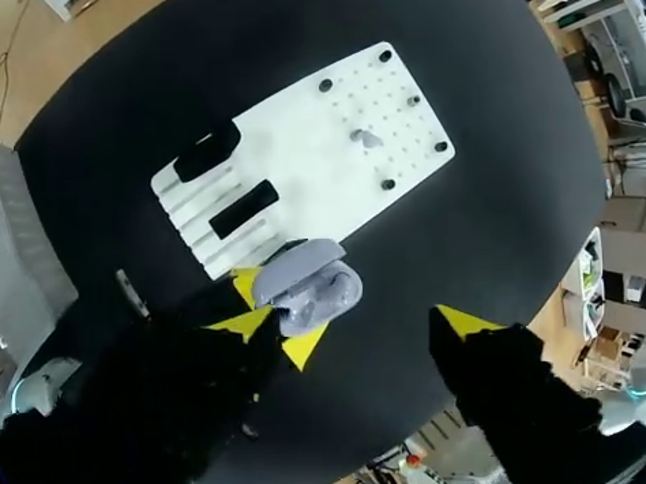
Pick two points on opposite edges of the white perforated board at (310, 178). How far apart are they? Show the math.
Real size ≈ 15.7 cm
Edge pixels: (263, 100), (345, 236)
Size in the image = sqrt((345 - 263)^2 + (236 - 100)^2) = 159 px
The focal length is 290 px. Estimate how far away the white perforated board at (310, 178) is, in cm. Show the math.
Depth = focal length * real size / size in the image = 290 * 15.7 / 159 = 28.6 cm
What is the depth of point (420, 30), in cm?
31.3
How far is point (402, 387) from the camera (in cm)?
32.7
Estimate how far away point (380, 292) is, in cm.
31.0
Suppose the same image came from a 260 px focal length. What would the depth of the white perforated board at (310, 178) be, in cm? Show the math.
Depth = focal length * real size / size in the image = 260 * 15.7 / 159 = 25.7 cm
